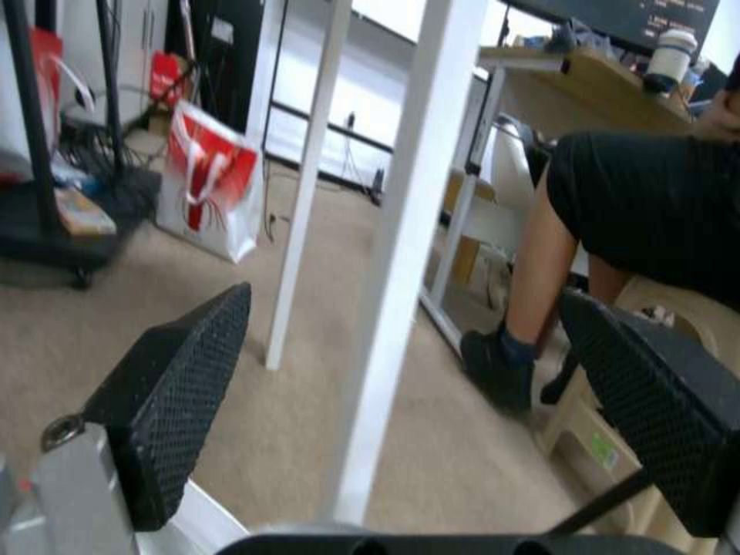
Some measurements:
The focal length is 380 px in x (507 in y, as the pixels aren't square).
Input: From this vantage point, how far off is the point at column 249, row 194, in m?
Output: 1.258
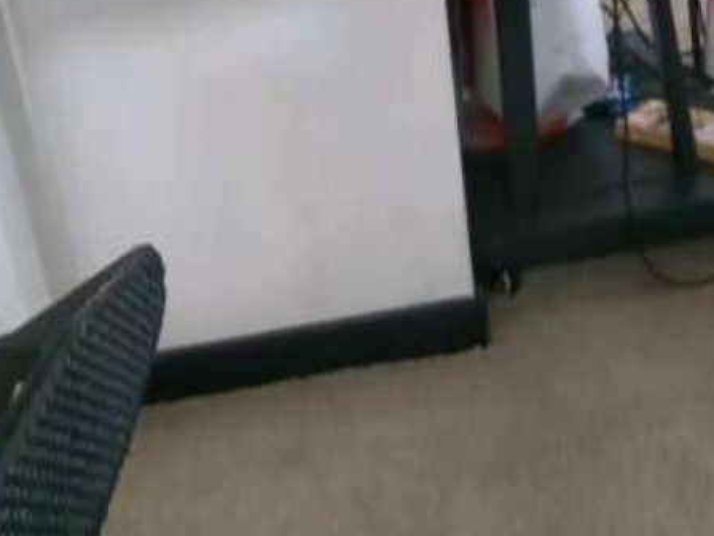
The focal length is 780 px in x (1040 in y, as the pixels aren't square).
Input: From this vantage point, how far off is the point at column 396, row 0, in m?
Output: 0.804
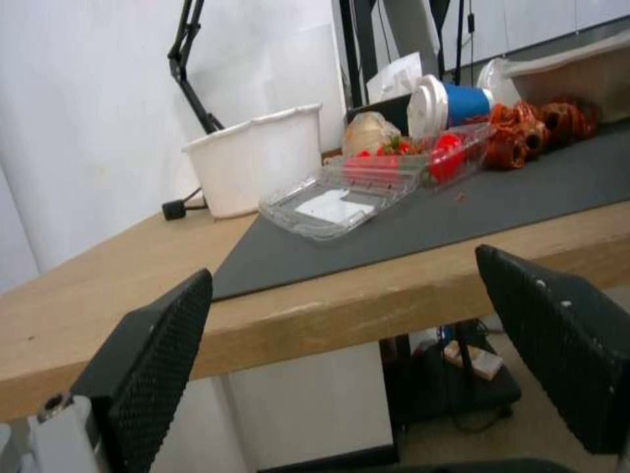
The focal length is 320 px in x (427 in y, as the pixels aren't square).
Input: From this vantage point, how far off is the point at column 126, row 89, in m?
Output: 0.786
